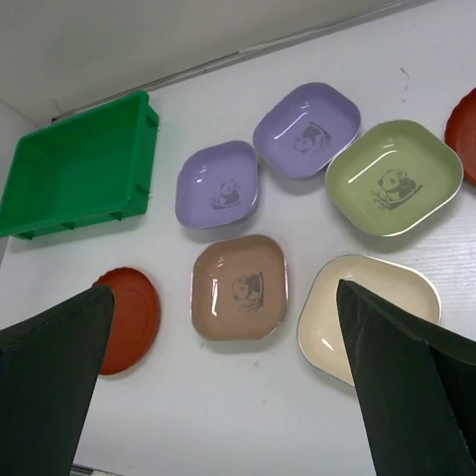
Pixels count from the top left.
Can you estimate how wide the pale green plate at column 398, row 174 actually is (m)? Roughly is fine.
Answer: 0.14 metres.
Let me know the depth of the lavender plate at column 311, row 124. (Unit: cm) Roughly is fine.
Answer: 60 centimetres.
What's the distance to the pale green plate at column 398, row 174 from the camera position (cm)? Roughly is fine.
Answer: 51 centimetres.
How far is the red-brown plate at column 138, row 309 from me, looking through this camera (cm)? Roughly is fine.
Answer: 63 centimetres.
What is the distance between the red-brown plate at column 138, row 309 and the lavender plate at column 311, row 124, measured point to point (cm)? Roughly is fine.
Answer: 40 centimetres.
